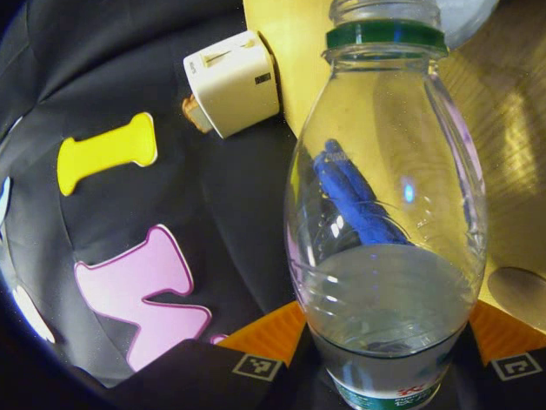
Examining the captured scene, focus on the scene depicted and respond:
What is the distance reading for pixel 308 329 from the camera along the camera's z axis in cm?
10.6

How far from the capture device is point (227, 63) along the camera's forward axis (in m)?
0.43

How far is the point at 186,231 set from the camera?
0.45m

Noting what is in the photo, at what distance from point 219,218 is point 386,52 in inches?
16.54

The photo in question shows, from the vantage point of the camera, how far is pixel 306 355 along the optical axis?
0.09 m

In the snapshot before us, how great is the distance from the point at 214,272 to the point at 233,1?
0.62m

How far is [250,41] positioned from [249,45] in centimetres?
1.1

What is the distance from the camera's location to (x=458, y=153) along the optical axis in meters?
0.06

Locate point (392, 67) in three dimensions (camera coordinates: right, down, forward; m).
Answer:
(0.029, -0.042, 0.060)

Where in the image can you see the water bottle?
(387,198)

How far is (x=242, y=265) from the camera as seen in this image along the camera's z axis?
415mm

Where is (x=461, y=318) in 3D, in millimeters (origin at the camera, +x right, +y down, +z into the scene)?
(59, 49, 74)

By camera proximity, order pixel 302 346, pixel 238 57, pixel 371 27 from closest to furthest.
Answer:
pixel 371 27 → pixel 302 346 → pixel 238 57

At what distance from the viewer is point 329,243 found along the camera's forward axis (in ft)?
0.25

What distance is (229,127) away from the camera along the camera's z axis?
1.860 feet

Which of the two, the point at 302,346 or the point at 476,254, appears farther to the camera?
the point at 302,346

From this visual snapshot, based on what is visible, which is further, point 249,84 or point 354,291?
point 249,84

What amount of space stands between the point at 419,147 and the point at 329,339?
8.0 centimetres
